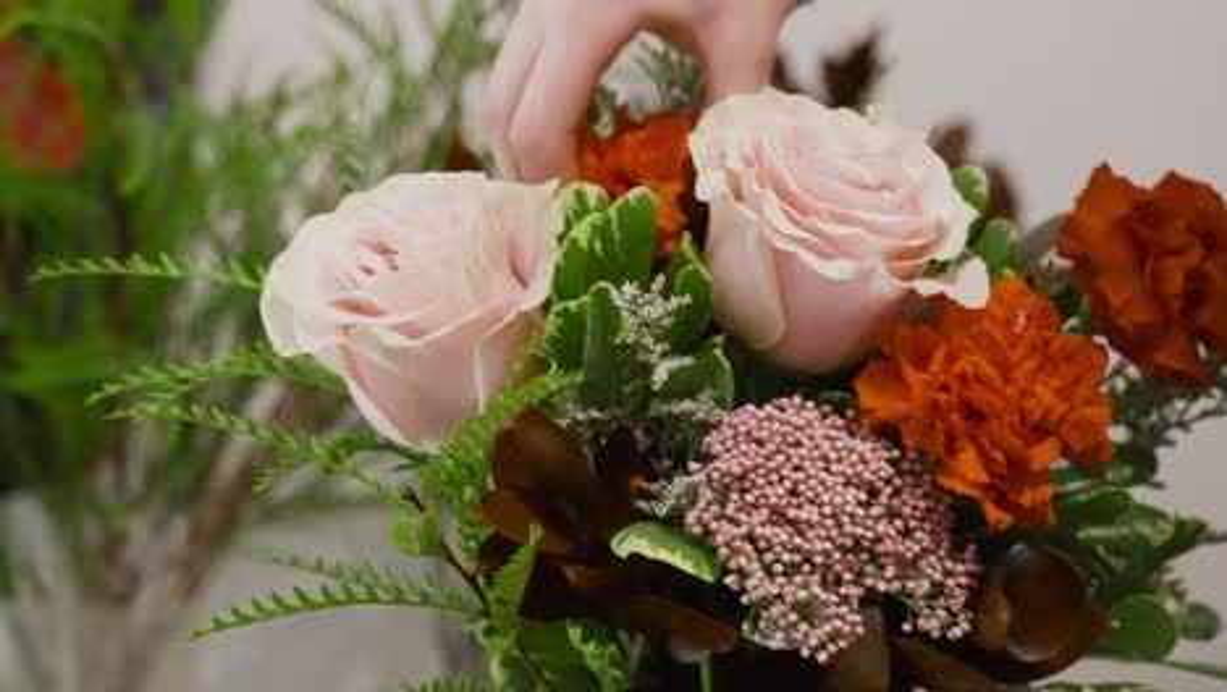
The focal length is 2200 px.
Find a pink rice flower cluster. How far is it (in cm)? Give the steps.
Pixel: (827, 528)
Opposite edges: (706, 449), (968, 622)
Span in pixels = √((968 − 706)² + (622 − 449)²) = 314 px
Real span ≈ 7.0 cm
Depth = focal length × real span ÷ span in pixels = 2200 × 7.0 ÷ 314 = 49.0 cm
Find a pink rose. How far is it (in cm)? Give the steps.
Pixel: (418, 294)
Opposite edges: (287, 355), (559, 216)
Span in pixels = √((559 − 287)² + (355 − 216)²) = 305 px
Real span ≈ 7.2 cm
Depth = focal length × real span ÷ span in pixels = 2200 × 7.2 ÷ 305 = 51.9 cm
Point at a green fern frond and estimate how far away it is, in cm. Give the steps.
Pixel: (279, 441)
Opposite edges: (114, 412), (415, 509)
Span in pixels = √((415 − 114)² + (509 − 412)²) = 316 px
Real span ≈ 7.6 cm
Depth = focal length × real span ÷ span in pixels = 2200 × 7.6 ÷ 316 = 52.9 cm
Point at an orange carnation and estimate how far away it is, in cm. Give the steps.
Pixel: (994, 399)
Opposite edges: (882, 347), (1110, 454)
Span in pixels = √((1110 − 882)² + (454 − 347)²) = 252 px
Real span ≈ 5.7 cm
Depth = focal length × real span ÷ span in pixels = 2200 × 5.7 ÷ 252 = 49.8 cm
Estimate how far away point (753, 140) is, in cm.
51.9
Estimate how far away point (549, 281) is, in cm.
51.5
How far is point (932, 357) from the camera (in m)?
0.508
